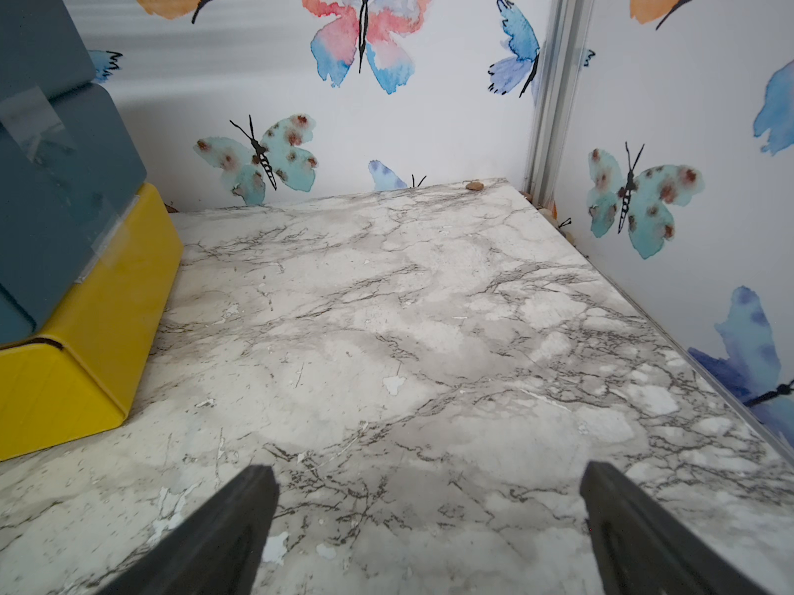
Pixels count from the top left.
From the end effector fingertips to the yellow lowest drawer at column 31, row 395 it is twenty-two centimetres.
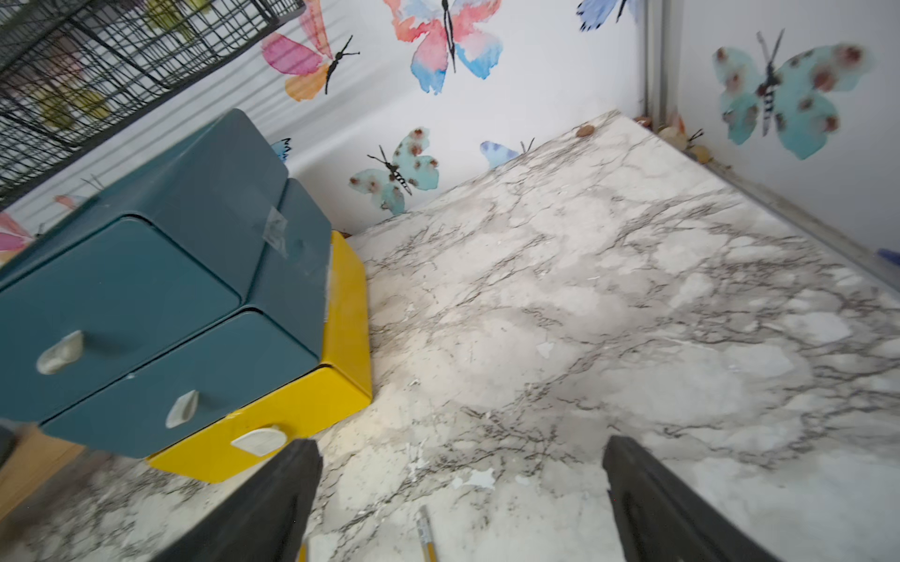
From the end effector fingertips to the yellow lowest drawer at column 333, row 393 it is twenty-one centimetres.
